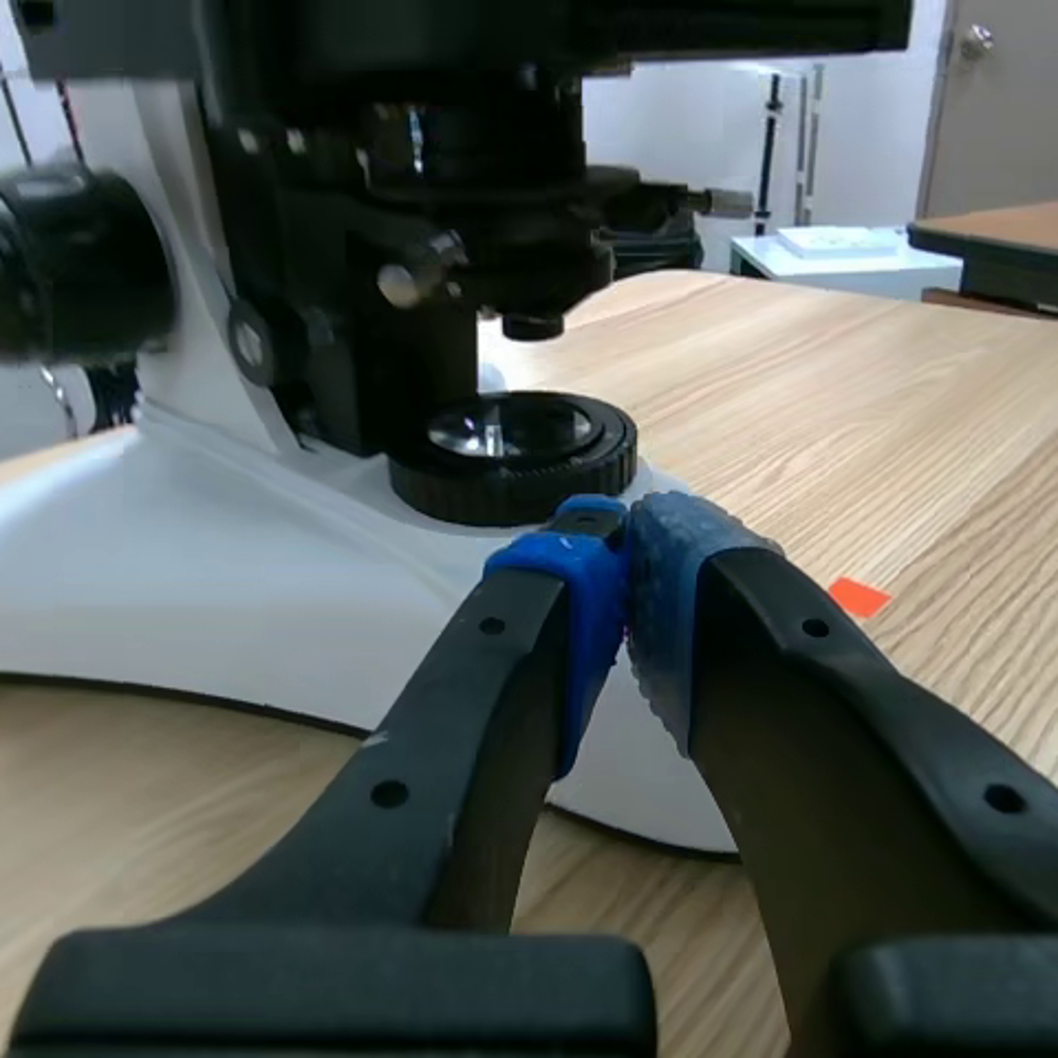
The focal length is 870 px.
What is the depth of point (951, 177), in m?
2.667
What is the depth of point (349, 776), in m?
0.071
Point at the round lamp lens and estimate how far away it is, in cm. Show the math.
Position in the image: (516, 450)
Edge pixels: (391, 459), (635, 459)
Span in pixels = 635 - 391 = 244 px
True span ~ 6.0 cm
Distance = focal length * true span / span in pixels = 870 * 6.0 / 244 = 21.4 cm
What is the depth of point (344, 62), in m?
0.121
